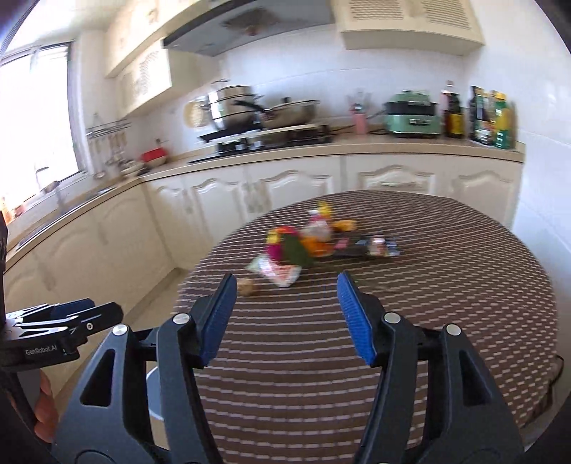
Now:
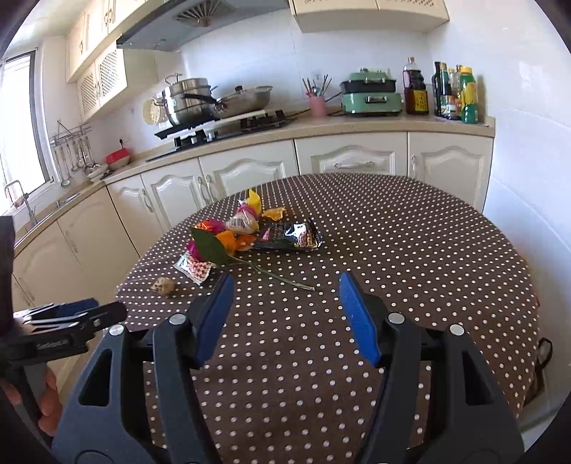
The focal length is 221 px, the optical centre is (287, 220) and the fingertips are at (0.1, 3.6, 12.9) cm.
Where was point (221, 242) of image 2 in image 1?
[305, 247]
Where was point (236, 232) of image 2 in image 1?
[315, 239]
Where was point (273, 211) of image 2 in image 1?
[340, 223]
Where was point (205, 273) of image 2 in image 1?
[291, 275]
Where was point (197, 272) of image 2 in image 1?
[281, 274]
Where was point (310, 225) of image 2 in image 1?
[381, 236]
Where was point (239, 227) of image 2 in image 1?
[317, 234]
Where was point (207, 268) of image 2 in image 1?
[293, 270]
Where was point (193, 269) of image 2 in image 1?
[276, 271]
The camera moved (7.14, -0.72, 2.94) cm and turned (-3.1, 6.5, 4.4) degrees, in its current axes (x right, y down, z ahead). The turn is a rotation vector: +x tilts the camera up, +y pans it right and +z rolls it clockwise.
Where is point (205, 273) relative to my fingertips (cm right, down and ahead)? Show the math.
In image 1: (291, 275)
Lens distortion: too large to triangulate
Depth by eye: about 24.2 cm
Right of the camera: about -9.7 cm
Down from the camera: about 6.3 cm
Offset = (right, down, depth) - fingertips = (-9.7, 6.3, 24.2) - (0.1, 3.6, 12.9) = (-9.8, 2.7, 11.3) cm
Would closing now pinch that exact spot? no
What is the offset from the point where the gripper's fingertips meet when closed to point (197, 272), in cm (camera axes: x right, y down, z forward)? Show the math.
In image 1: (281, 274)
Lens distortion: too large to triangulate
Depth by eye: about 24.4 cm
Right of the camera: about -10.8 cm
Down from the camera: about 6.3 cm
Offset = (right, down, depth) - fingertips = (-10.8, 6.3, 24.4) - (0.1, 3.6, 12.9) = (-10.9, 2.7, 11.5) cm
Would closing now pinch that exact spot? no
